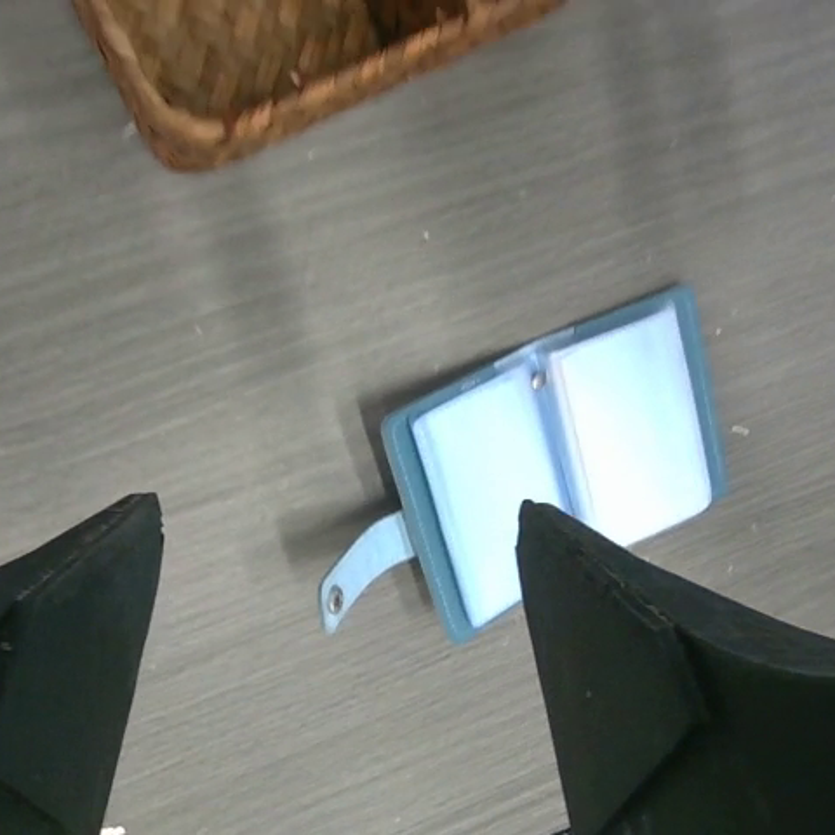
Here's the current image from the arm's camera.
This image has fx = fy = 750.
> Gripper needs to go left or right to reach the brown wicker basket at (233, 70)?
left
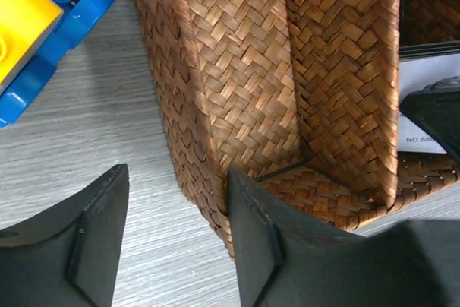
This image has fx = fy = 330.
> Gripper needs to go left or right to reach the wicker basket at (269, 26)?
right
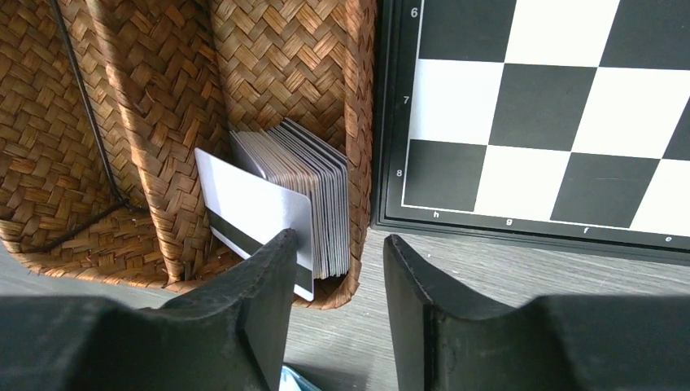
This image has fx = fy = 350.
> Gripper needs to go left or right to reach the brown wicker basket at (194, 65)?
left
